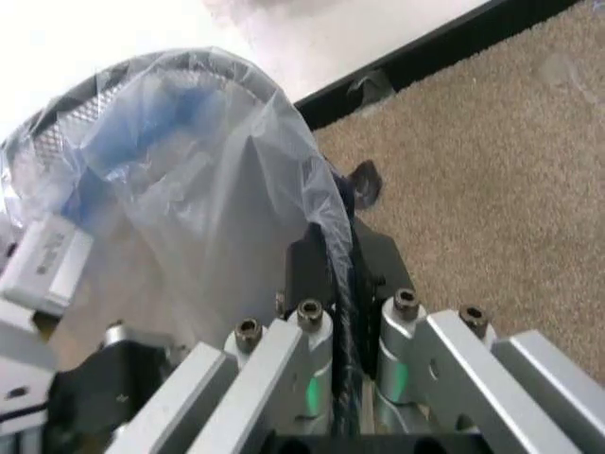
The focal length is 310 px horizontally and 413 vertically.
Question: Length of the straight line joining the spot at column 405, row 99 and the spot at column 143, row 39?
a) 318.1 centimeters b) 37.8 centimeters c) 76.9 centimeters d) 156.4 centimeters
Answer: b) 37.8 centimeters

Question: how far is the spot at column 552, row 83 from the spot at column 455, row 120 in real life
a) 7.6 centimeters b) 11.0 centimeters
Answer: b) 11.0 centimeters

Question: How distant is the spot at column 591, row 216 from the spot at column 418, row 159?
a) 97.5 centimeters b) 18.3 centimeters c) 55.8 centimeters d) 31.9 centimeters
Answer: b) 18.3 centimeters

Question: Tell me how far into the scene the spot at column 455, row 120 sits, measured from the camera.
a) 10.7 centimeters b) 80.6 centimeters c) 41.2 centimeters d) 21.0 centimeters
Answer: c) 41.2 centimeters

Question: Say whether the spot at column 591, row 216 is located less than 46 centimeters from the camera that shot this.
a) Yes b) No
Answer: a) Yes

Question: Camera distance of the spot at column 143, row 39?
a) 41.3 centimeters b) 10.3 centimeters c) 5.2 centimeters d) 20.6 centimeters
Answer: a) 41.3 centimeters

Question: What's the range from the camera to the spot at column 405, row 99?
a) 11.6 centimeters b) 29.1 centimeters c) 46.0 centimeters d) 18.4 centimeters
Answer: c) 46.0 centimeters

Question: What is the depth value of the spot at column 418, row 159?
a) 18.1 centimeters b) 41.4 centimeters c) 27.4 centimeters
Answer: b) 41.4 centimeters

